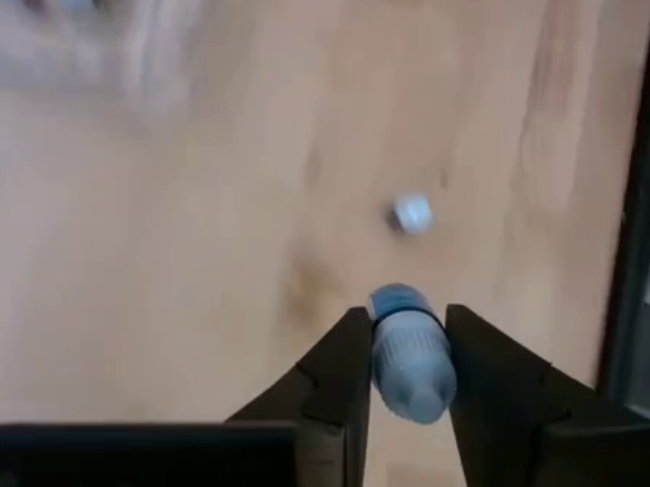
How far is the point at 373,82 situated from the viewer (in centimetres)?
31.7

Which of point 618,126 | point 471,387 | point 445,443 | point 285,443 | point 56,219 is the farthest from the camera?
point 618,126

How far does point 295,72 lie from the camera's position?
311 millimetres

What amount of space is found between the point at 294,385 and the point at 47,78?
0.981 feet

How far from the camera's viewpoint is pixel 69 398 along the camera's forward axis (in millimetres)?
286

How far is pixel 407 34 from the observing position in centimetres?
32.2

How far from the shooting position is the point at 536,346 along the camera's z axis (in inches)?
12.68

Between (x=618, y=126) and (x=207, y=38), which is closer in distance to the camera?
(x=207, y=38)

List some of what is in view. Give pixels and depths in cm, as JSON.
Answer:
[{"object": "tiny whitish-grey vial", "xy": [410, 364], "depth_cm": 8.7}]

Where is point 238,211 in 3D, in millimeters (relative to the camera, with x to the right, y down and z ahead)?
(-53, -20, 303)

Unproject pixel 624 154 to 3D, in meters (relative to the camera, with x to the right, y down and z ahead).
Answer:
(0.226, -0.067, 0.338)

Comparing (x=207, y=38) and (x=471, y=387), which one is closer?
(x=471, y=387)

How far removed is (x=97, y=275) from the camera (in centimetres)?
29.2

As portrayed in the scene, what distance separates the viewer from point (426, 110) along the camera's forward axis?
32.1 centimetres

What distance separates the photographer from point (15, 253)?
287 mm

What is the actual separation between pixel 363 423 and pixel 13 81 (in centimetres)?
30.5

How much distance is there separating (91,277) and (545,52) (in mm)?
341

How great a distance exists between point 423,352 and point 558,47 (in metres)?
0.334
